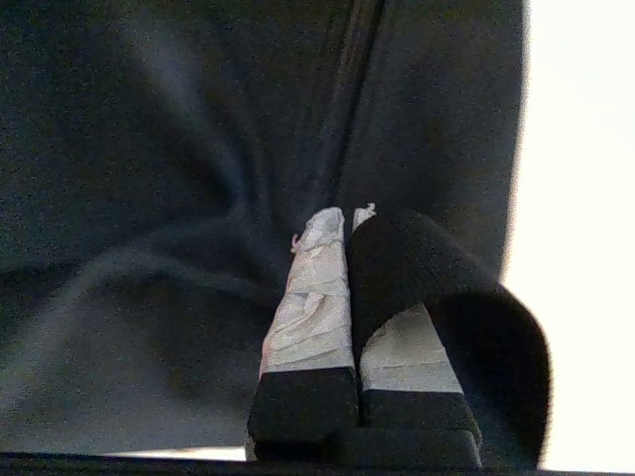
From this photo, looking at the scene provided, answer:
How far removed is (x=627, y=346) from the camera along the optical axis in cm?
30.5

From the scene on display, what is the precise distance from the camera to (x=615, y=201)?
12.05 inches

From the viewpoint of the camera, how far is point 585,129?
0.979 feet

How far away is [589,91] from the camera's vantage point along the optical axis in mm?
300

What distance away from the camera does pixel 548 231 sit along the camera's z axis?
0.284 m

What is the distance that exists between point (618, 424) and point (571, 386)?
0.054 metres

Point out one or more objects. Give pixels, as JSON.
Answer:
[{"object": "bag", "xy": [75, 166]}, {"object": "wide black strap", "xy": [419, 258]}]

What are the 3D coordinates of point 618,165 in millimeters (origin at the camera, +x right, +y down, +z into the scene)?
(213, -51, 308)

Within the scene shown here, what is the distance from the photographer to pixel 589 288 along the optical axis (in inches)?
11.60

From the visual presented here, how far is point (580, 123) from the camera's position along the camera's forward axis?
29.7 centimetres

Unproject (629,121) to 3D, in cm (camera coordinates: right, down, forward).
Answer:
(22.4, -8.4, 31.4)

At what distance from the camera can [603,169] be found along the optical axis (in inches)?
11.94
